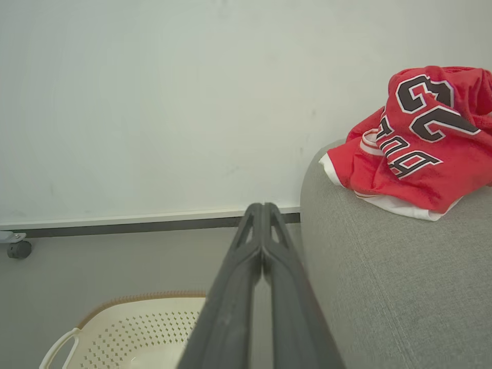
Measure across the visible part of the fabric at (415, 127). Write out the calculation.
True span: about 16.0 cm
Edge pixels: (390, 82), (457, 201)
Apparent span = sqrt((457 - 390)^2 + (201 - 82)^2) = 137 px
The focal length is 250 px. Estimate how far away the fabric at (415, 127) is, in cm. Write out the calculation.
Distance from the camera = focal length * true span / apparent span = 250 * 16.0 / 137 = 29.2 cm
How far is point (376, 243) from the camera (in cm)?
28.4
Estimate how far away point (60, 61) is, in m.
0.548
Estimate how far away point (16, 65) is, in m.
0.548
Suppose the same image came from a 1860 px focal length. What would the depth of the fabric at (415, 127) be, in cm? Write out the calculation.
Distance from the camera = focal length * true span / apparent span = 1860 * 16.0 / 137 = 217.2 cm
